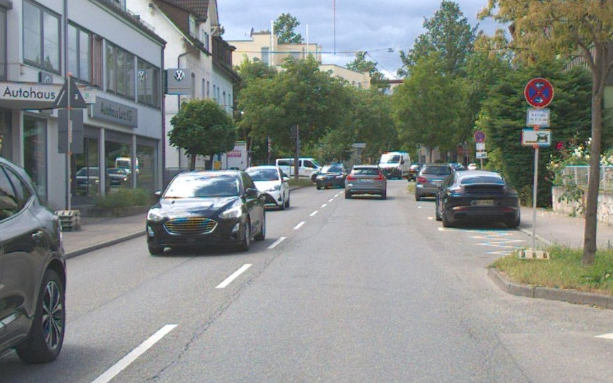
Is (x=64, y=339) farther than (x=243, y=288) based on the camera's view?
No

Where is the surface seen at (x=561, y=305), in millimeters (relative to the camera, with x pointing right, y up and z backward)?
(2741, -1172, -11228)

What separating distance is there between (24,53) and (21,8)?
1.26m

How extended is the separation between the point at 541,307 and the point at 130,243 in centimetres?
1162

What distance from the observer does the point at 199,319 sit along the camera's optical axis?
10178 mm

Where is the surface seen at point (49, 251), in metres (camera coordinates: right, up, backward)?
(-2.02, -0.45, -8.43)

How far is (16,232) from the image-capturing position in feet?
24.7

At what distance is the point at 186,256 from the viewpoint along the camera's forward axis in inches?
697

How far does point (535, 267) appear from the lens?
13.1 meters

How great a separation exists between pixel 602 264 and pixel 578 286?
1296 millimetres

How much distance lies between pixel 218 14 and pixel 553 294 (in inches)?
2248

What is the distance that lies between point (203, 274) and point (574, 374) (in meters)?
7.70

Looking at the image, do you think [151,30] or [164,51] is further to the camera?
[164,51]

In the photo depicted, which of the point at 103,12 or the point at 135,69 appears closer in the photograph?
the point at 103,12

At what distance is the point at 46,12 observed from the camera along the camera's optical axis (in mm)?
35156

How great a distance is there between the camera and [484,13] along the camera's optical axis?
48.7 ft

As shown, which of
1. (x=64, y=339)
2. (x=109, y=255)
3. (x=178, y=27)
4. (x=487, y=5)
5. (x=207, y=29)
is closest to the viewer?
(x=64, y=339)

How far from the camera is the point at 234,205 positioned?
1884cm

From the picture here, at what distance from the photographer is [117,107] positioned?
4160 centimetres

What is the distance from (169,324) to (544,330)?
3452mm

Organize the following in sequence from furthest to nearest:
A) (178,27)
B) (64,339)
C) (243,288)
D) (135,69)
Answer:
(178,27), (135,69), (243,288), (64,339)

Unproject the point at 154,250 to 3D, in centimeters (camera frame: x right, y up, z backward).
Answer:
(-271, -100, -1898)

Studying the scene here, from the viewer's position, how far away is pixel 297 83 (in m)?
79.1
